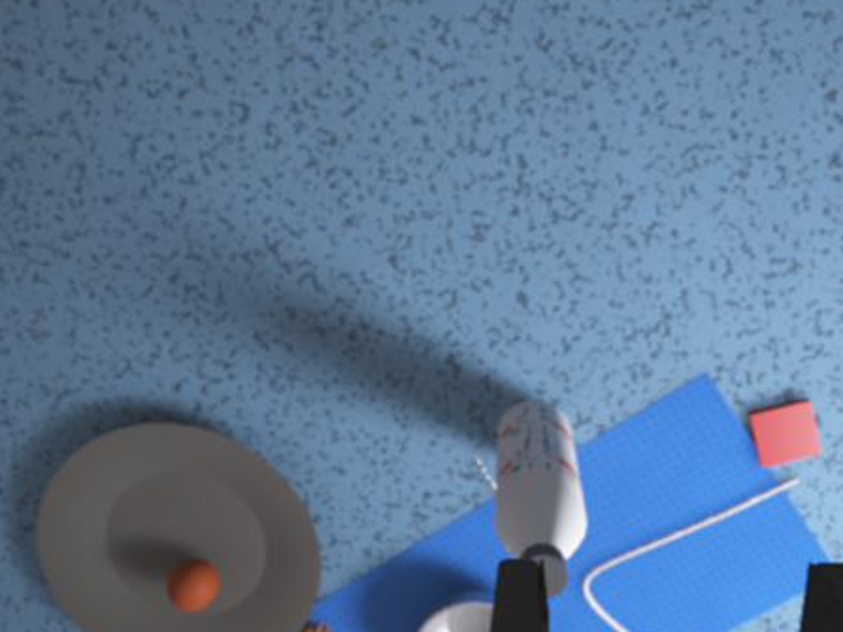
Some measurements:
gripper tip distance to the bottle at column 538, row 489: 14.3 inches
